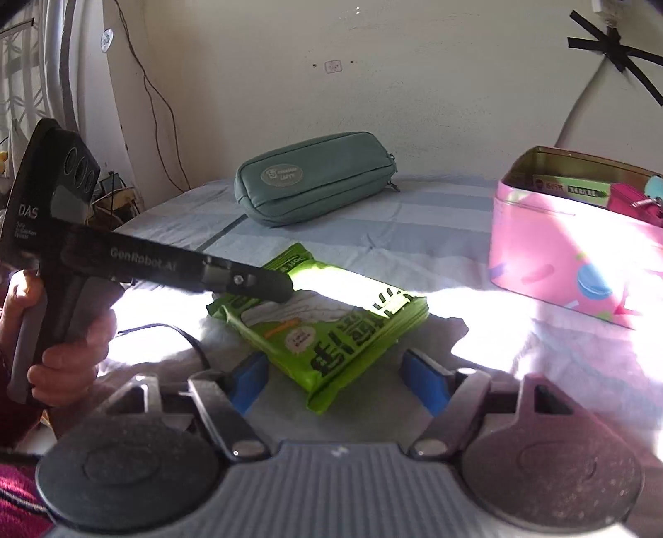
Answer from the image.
dist the pink tin at <551, 264> to the green snack packet at <327, 331>: 13.0 cm
depth to the pink tin at <551, 264>: 14.4 cm
distance camera to the green snack packet at <327, 331>: 15.3 cm
estimated depth of the surface at <225, 49>: 51.9 cm
estimated depth of the surface at <473, 109>: 39.1 cm
